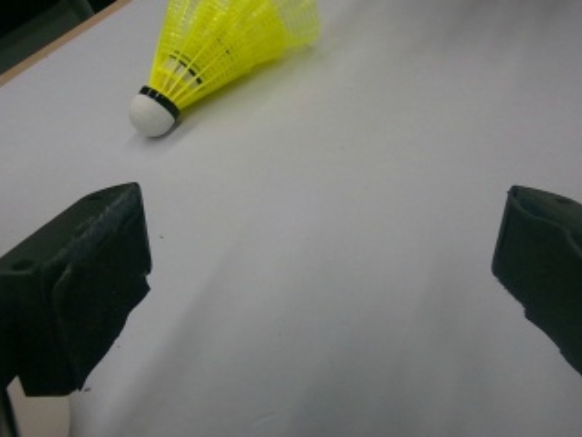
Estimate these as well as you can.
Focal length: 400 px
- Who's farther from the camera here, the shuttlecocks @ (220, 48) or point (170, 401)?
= shuttlecocks @ (220, 48)
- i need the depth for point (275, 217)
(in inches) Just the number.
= 7.1
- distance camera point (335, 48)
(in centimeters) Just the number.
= 27.4
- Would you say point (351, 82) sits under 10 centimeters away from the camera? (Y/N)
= N
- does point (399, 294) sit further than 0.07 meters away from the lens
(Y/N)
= Y
